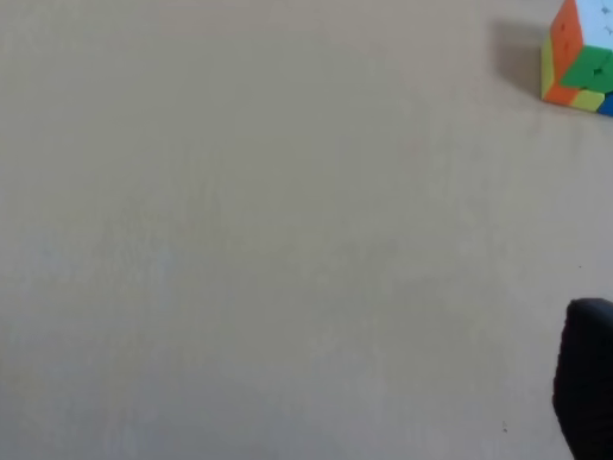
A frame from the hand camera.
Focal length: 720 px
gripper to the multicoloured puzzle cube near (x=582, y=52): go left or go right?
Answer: right
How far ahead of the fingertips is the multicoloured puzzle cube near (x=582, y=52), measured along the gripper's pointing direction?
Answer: 34.2 cm
